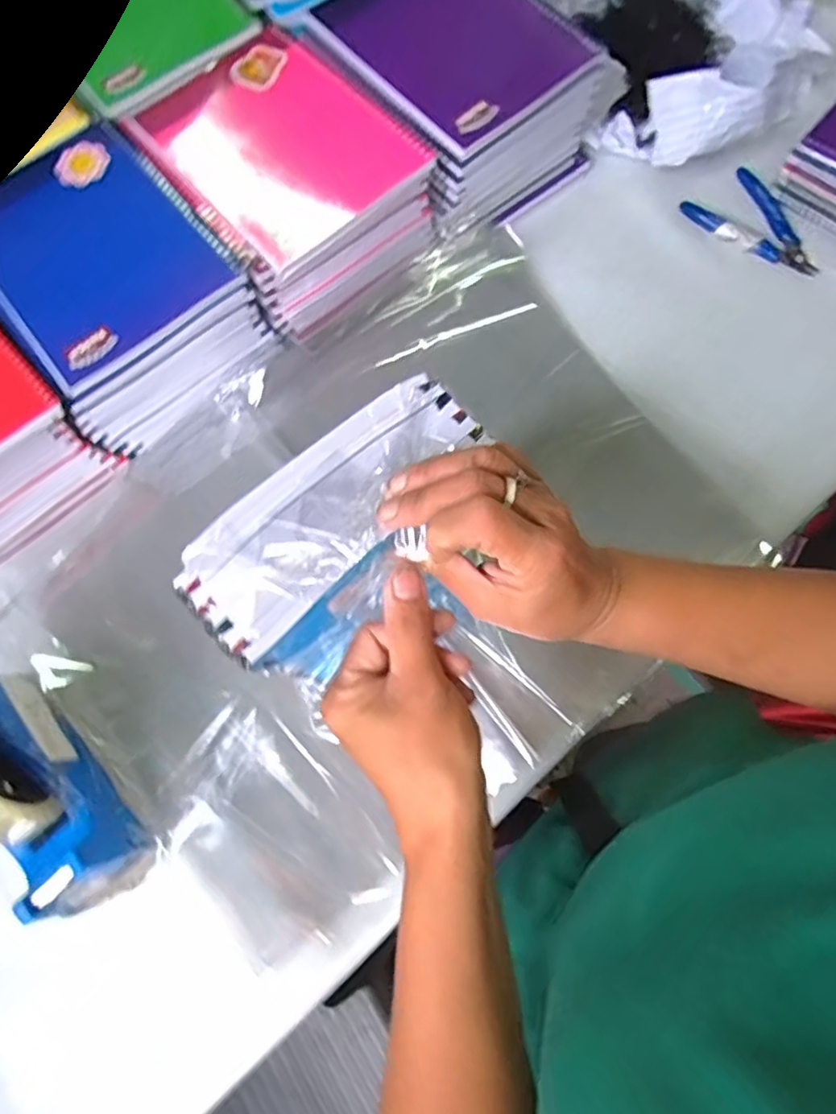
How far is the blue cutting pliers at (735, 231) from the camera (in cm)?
53.9
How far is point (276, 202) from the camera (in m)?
0.461
